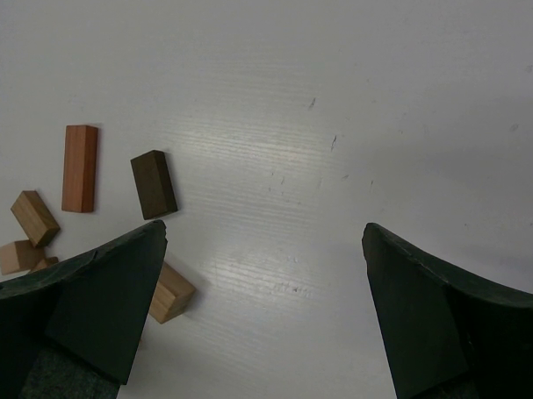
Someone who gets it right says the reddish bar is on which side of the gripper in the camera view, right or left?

Left.

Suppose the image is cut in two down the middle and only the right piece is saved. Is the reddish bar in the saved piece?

No.

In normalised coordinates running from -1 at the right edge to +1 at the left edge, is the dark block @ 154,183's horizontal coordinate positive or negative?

Positive.

